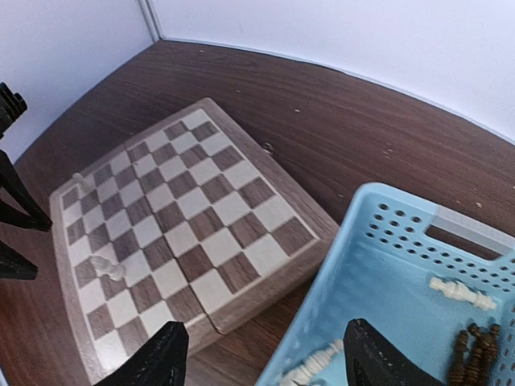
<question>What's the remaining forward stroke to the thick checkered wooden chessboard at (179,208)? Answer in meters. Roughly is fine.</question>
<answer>Something like 0.19 m.</answer>
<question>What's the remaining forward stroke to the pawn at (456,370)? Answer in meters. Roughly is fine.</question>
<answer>Something like 0.02 m.</answer>
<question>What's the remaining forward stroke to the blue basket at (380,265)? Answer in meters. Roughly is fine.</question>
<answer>Something like 0.13 m.</answer>
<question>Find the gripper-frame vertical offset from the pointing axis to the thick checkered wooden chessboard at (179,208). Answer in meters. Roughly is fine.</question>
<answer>The gripper should go 0.04 m down.</answer>
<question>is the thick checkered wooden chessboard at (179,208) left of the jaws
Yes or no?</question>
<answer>yes</answer>
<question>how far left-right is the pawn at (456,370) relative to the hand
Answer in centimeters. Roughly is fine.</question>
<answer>Just about 17 cm right.</answer>
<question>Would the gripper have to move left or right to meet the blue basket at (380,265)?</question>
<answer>Right.</answer>
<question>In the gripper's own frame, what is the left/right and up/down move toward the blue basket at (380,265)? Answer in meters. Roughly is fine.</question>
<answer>Shift 0.11 m right and 0.08 m down.</answer>
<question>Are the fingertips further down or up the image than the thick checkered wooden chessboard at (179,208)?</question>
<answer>The fingertips are further down in the image.</answer>
